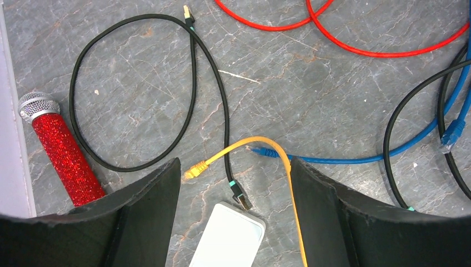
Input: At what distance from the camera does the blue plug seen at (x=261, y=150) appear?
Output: 31.0 cm
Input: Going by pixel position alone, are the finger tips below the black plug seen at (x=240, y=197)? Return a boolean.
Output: false
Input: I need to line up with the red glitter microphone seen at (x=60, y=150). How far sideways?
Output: 25.2 cm to the left
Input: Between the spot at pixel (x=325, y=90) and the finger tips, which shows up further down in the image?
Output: the finger tips
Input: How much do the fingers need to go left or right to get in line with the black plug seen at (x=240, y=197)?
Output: 0.3 cm to the right
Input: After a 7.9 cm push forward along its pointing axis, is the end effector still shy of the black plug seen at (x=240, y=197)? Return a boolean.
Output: false
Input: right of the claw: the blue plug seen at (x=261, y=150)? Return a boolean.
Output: true
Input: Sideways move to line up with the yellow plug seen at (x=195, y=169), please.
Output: 5.8 cm to the left
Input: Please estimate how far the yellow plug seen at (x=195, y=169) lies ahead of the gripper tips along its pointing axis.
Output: 9.3 cm
